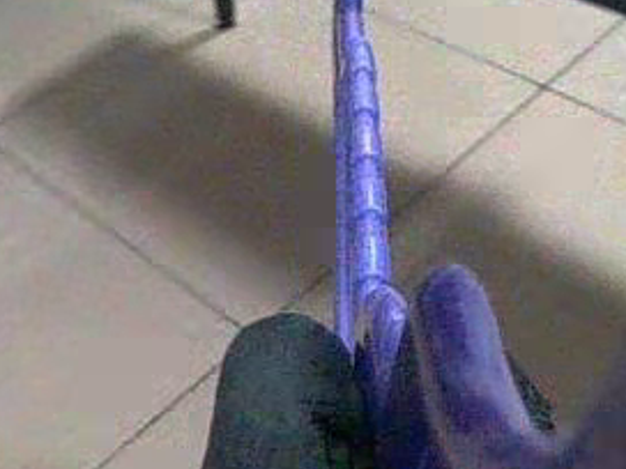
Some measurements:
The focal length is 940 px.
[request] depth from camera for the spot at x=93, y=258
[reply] 107.6 cm.
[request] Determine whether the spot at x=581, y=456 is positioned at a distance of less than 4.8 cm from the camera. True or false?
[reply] False.
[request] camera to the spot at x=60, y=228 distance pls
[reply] 111.3 cm.
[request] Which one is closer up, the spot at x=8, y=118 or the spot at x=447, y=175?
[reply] The spot at x=447, y=175.
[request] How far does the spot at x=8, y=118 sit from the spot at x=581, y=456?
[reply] 127.5 cm.
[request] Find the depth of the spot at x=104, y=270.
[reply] 106.3 cm.
